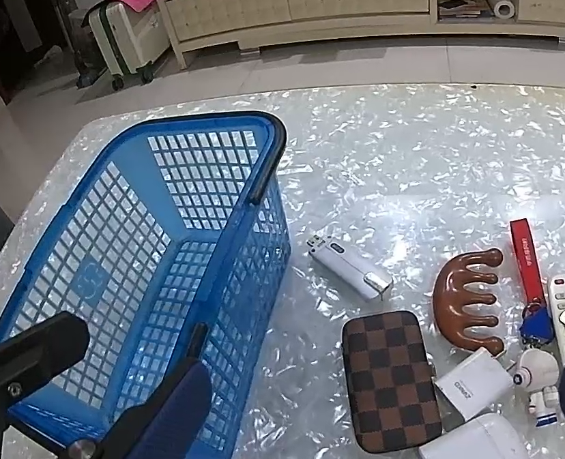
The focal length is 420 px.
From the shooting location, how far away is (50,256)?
31.5cm

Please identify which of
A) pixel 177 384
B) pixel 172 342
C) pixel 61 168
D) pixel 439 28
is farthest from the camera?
pixel 439 28

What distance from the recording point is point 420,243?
38.0 cm

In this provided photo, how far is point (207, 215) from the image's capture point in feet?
1.44

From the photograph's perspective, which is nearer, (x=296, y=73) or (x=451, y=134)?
(x=451, y=134)

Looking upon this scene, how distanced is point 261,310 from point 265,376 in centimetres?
5.6

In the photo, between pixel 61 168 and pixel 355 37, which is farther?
pixel 355 37

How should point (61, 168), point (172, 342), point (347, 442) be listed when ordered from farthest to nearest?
1. point (61, 168)
2. point (172, 342)
3. point (347, 442)

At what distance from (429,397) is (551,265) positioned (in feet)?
0.58

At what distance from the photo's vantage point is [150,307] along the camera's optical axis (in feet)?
1.36

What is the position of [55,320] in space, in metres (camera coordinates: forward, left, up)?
(0.131, 0.082, -0.030)

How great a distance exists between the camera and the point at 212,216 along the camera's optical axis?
0.44 metres

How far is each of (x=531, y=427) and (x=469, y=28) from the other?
1.71 metres

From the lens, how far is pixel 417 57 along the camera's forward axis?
154.2 centimetres

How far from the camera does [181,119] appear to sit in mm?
368

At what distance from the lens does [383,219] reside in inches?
16.21

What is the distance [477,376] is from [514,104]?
0.40 meters

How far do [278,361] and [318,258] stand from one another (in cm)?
10.2

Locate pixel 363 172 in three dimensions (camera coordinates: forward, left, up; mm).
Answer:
(463, -89, 64)

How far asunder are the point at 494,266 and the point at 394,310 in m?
0.10

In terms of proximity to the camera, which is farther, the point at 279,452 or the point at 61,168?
the point at 61,168

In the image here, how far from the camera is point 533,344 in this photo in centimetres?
27.9

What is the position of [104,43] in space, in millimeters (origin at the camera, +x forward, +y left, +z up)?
(1940, 991, 955)
